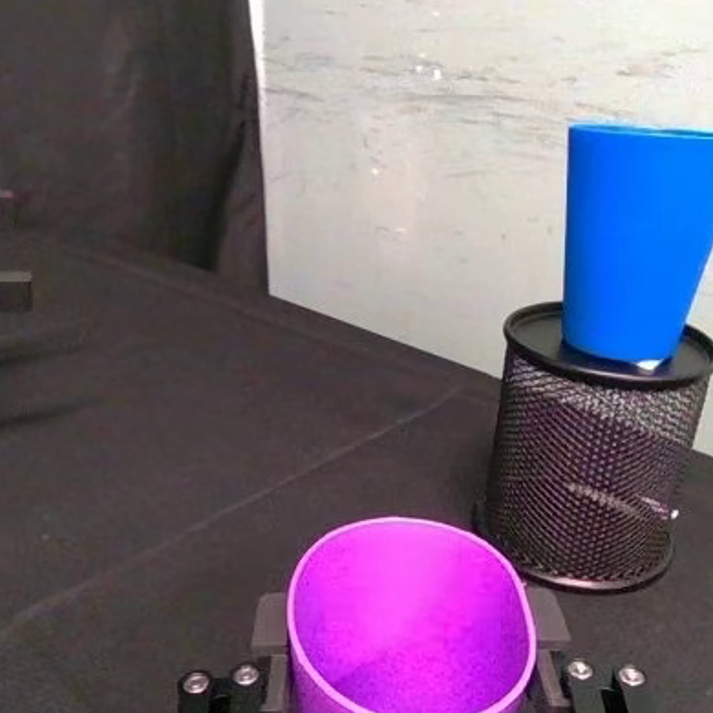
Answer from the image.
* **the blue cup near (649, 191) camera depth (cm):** 24.1
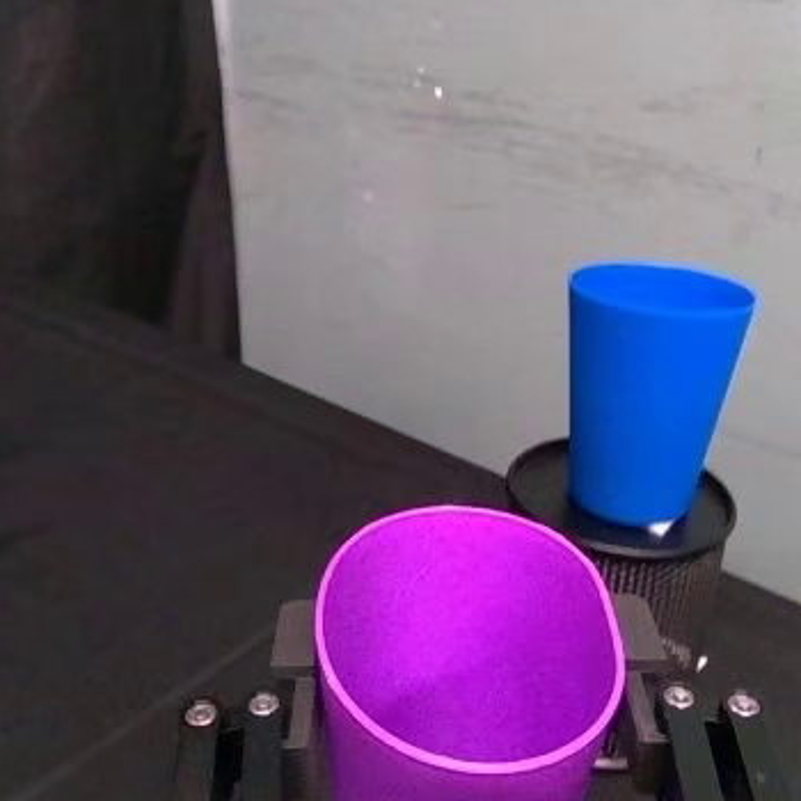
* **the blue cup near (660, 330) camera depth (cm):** 28.3
